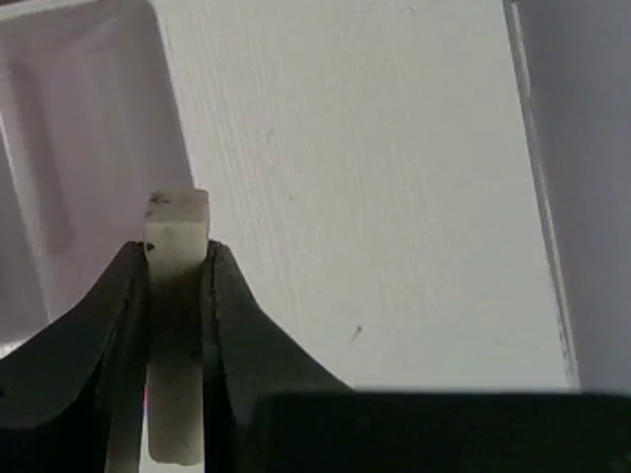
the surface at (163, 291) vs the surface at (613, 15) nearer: The surface at (163, 291)
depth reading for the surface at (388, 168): 44 centimeters
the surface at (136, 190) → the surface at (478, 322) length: 30 centimeters
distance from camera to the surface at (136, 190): 24 centimeters
